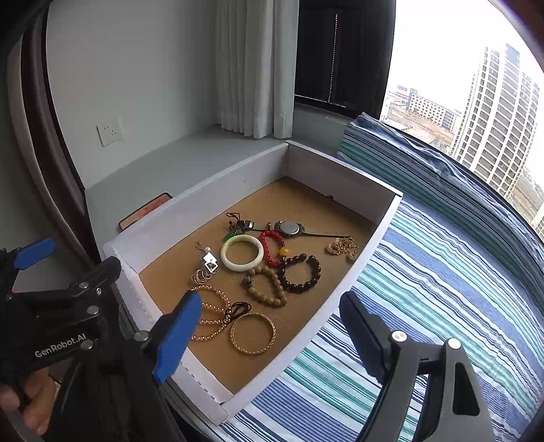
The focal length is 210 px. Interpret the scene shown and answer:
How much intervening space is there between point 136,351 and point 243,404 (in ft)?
0.474

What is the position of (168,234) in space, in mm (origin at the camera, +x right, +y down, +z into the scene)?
(-194, 24, 363)

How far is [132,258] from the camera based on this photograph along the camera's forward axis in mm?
311

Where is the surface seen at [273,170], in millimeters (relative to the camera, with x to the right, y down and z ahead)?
(5, -126, 521)

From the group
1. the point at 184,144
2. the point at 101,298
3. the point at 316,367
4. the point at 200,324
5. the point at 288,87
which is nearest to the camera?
the point at 101,298

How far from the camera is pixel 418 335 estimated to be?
259 mm

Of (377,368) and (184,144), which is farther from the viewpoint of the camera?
(184,144)

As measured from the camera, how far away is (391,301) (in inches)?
12.28

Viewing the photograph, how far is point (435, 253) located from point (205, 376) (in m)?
0.521

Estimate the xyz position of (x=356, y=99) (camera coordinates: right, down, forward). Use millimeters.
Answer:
(314, -461, 653)

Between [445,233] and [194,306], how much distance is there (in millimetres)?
612

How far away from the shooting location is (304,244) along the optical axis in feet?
1.306

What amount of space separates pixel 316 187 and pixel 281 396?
45.3 centimetres

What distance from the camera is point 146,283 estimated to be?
323 mm

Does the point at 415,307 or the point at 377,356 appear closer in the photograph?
the point at 377,356

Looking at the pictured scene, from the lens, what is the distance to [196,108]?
2.576 feet

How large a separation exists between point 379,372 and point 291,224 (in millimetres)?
365

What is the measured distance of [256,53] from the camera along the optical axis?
21.23 inches

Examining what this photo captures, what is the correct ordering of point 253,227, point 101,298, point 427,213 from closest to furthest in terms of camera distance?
point 101,298, point 253,227, point 427,213

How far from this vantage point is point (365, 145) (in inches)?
23.55

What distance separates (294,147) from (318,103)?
16.90 inches

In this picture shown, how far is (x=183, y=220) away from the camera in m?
0.376

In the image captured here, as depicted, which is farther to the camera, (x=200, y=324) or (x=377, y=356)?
(x=200, y=324)
